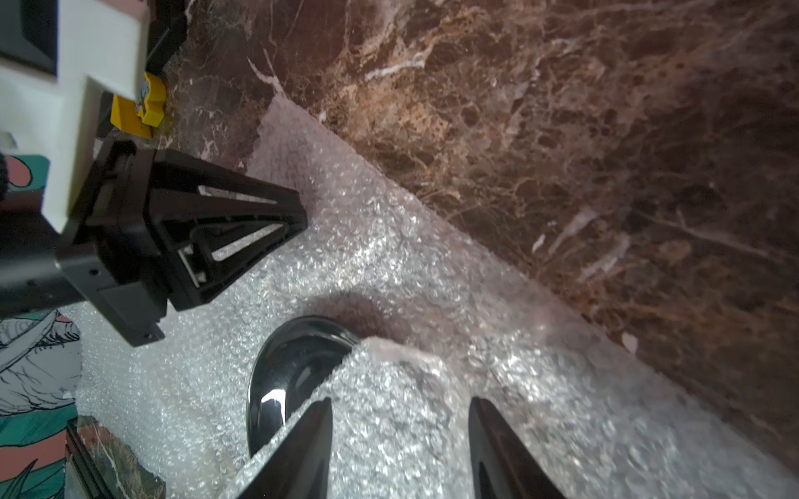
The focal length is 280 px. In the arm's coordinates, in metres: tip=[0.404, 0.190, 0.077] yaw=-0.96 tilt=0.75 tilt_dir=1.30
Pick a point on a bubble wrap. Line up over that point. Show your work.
Bubble wrap: at (381, 267)
Going straight down, the gripper lands at: (453, 372)
Offset right in the picture ≈ -0.044 m
Offset up in the picture ≈ 0.050 m
Picture right, in the arm's axes = (cos(yaw), sin(yaw)) = (cos(-0.96), sin(-0.96)) = (0.574, -0.819)
Picture up, in the arm's axes = (-sin(yaw), cos(yaw)) = (0.819, 0.574)
Move = offset right × picture right + offset up × picture up = -0.044 × (0.574, -0.819) + 0.050 × (0.819, 0.574) = (0.016, 0.065) m
Target = tip + move = (0.404, 0.190) + (0.016, 0.065) = (0.420, 0.255) m
Distance to move = √(0.016² + 0.065²) = 0.067 m
Lined up to begin with (within 0.02 m)? 0.067 ≥ 0.02, so no
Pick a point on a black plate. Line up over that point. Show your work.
Black plate: at (303, 350)
Going straight down, the gripper lands at: (453, 372)
Offset right in the picture ≈ -0.095 m
Offset up in the picture ≈ 0.000 m
Picture right, in the arm's axes = (cos(yaw), sin(yaw)) = (cos(-0.96), sin(-0.96)) = (0.574, -0.819)
Picture up, in the arm's axes = (-sin(yaw), cos(yaw)) = (0.819, 0.574)
Move = offset right × picture right + offset up × picture up = -0.095 × (0.574, -0.819) + 0.000 × (0.819, 0.574) = (-0.055, 0.078) m
Target = tip + move = (0.404, 0.190) + (-0.055, 0.078) = (0.349, 0.268) m
Distance to move = √((-0.055)² + 0.078²) = 0.095 m
Lined up to begin with (within 0.02 m)? 0.095 ≥ 0.02, so no
